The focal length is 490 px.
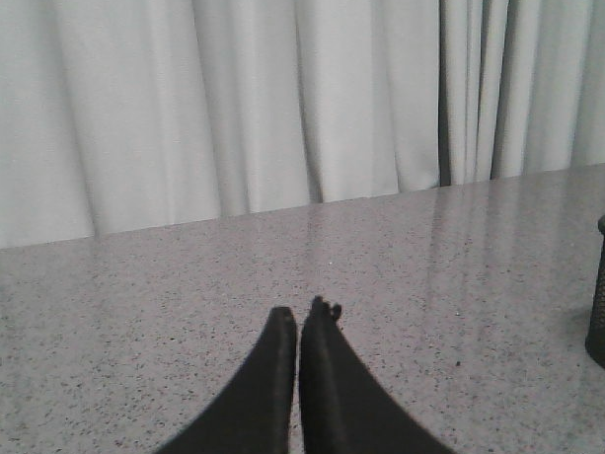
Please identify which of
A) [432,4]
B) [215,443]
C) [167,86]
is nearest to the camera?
[215,443]

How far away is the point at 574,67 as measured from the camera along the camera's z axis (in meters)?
0.808

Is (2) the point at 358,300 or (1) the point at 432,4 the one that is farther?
(1) the point at 432,4

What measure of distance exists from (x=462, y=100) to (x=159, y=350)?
594 millimetres

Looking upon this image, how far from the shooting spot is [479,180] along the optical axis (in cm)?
83.0

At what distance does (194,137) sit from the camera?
1.964ft

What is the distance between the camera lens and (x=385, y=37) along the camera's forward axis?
0.698 metres

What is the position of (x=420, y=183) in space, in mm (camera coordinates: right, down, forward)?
(200, -74, 820)

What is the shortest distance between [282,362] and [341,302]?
14.06 inches

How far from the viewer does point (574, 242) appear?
22.35 inches

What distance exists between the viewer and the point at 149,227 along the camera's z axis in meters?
0.625

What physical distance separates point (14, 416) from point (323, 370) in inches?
12.03

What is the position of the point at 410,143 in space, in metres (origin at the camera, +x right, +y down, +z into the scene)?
(0.174, -0.135, 0.785)

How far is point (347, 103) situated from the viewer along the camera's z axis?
673 mm

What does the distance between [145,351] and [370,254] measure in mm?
263

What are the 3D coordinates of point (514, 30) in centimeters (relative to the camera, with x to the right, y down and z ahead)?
(32.6, -30.3, 74.4)

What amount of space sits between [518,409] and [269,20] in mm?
493

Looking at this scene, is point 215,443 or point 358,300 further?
point 358,300

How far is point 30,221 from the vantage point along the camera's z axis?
0.562 meters

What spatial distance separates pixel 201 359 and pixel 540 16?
72.2cm

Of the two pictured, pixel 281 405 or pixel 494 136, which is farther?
pixel 494 136

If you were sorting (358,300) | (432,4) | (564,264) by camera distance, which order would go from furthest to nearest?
1. (432,4)
2. (564,264)
3. (358,300)

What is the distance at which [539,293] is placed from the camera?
45.2 centimetres
